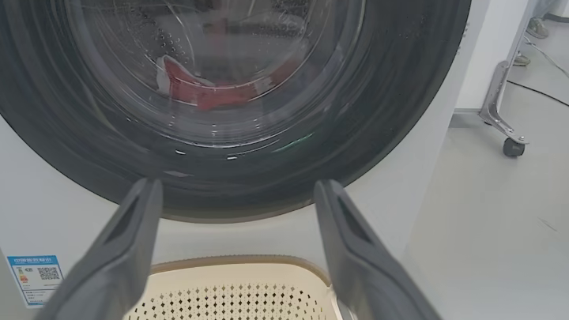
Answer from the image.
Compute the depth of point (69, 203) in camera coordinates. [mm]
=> roughly 437 mm
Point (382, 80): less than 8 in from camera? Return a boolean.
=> false
